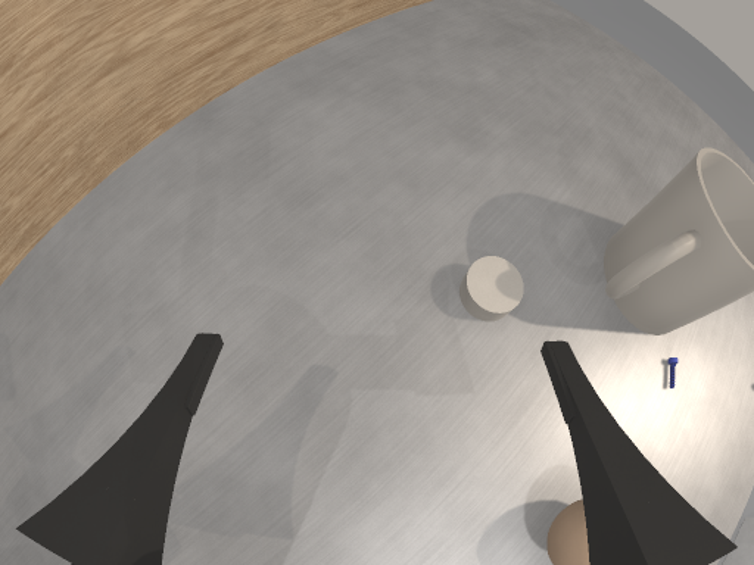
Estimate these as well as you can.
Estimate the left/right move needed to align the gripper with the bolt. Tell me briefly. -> Probably 18.6 centimetres right.
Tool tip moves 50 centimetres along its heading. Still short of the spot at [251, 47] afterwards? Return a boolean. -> false
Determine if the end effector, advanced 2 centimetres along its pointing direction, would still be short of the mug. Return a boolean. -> true
